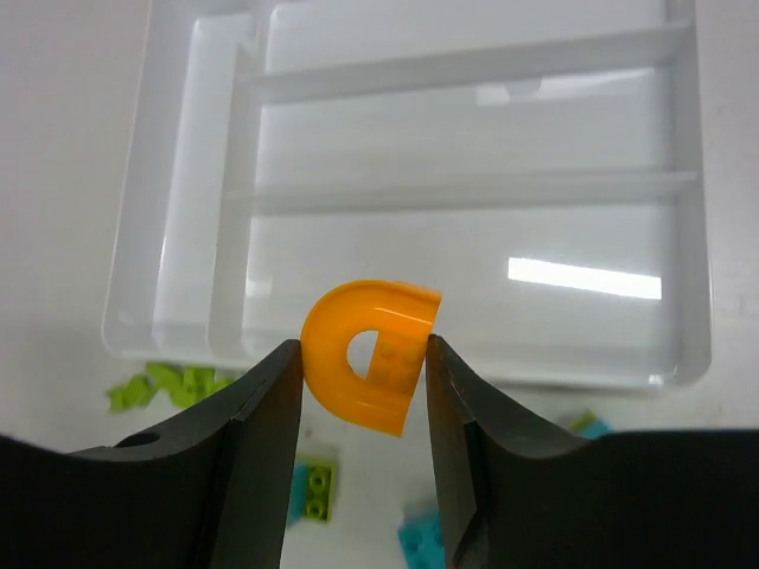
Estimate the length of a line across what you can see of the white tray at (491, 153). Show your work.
Real size ≈ 33.6 cm
Edge pixels: (125, 193), (703, 193)
Size in pixels = 703 - 125 = 578 px
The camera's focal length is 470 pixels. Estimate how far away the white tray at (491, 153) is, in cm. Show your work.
Depth = focal length · real size / size in pixels = 470 · 33.6 / 578 = 27.3 cm
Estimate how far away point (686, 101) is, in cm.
24.1
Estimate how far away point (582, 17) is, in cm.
27.6
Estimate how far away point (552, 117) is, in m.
0.273
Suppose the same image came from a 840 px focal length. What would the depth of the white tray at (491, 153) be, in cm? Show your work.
Depth = focal length · real size / size in pixels = 840 · 33.6 / 578 = 48.8 cm
